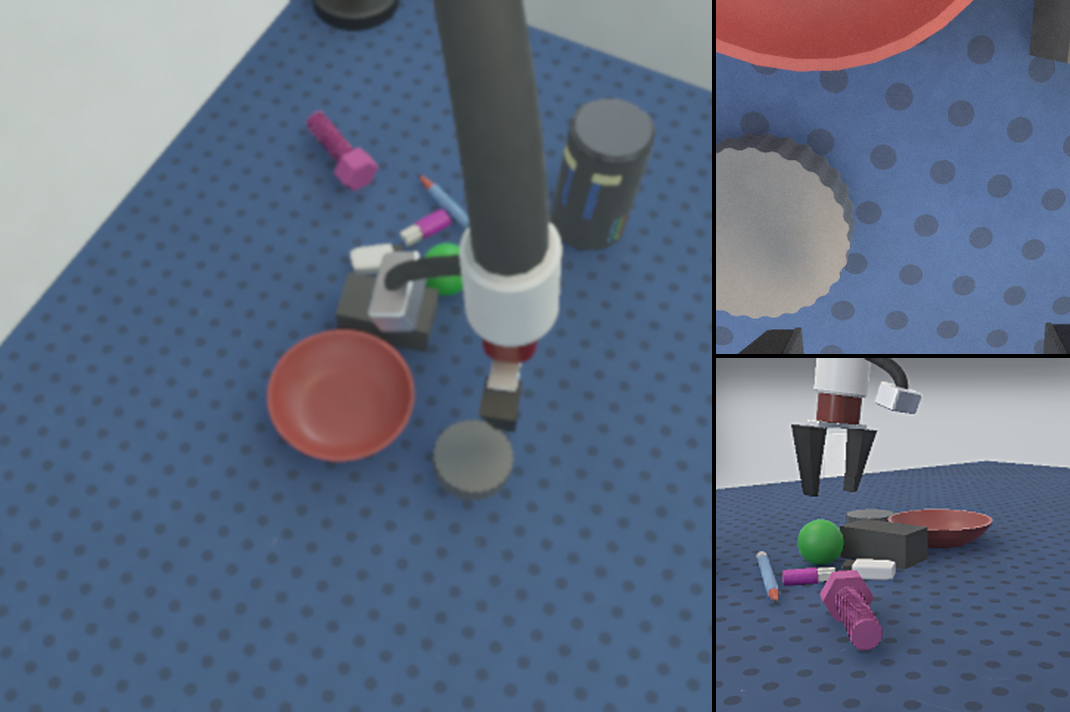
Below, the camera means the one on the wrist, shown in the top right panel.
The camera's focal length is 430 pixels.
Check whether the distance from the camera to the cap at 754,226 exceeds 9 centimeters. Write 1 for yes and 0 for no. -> 1
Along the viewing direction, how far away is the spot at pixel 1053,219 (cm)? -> 15.5 centimeters.
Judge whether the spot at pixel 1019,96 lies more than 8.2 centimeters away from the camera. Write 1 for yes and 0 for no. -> 1
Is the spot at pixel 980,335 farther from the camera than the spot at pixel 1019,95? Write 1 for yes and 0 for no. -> 1
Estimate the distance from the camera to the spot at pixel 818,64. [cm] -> The camera is 11.1 centimeters from the spot at pixel 818,64.
